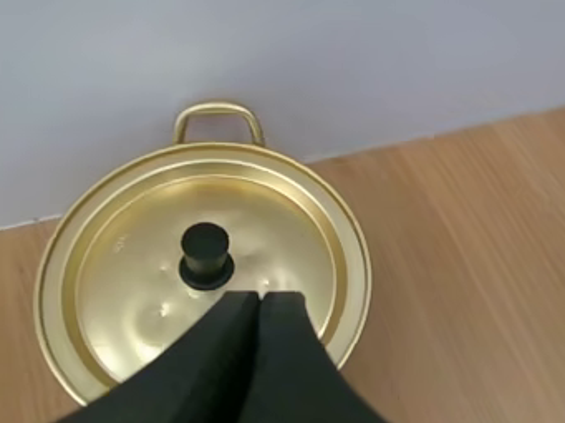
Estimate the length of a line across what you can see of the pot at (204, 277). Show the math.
Actual size ~ 16.8 cm
Opposite edges: (40, 267), (357, 221)
Apparent size = sqrt((357 - 40)**2 + (267 - 221)**2) = 320 px
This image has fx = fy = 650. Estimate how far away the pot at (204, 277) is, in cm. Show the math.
Distance = focal length * actual size / apparent size = 650 * 16.8 / 320 = 34.1 cm
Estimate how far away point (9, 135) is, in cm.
36.5
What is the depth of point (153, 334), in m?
0.313
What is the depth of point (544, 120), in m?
0.530
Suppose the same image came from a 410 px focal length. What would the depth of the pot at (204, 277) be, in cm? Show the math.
Distance = focal length * actual size / apparent size = 410 * 16.8 / 320 = 21.5 cm
